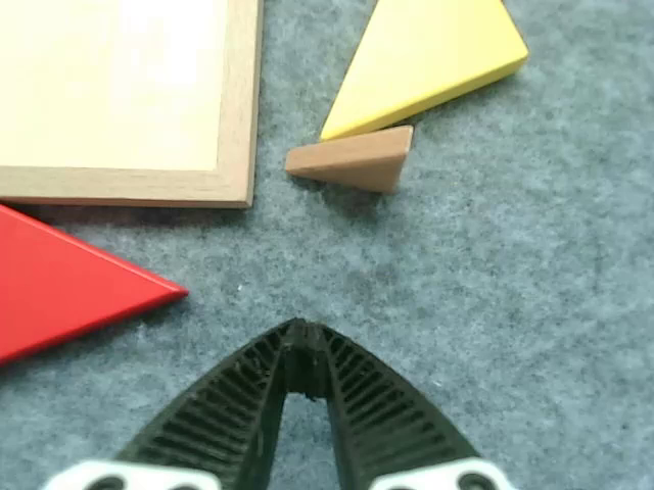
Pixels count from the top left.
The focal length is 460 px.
### Estimate the distance that separates pixel (21, 159) and pixel (217, 199). Use metres. Digits only.
0.063

### What depth does the camera see pixel (608, 427) at? Use metres. Digits only.
0.130

### How far into the scene is pixel (217, 199), counting from the camera? Use metres. Digits only.
0.135

### Pixel (246, 237) — depth? Use metres. Digits only.
0.141

### Estimate the distance from the camera to pixel (20, 176). Use metres. Digits only.
0.138

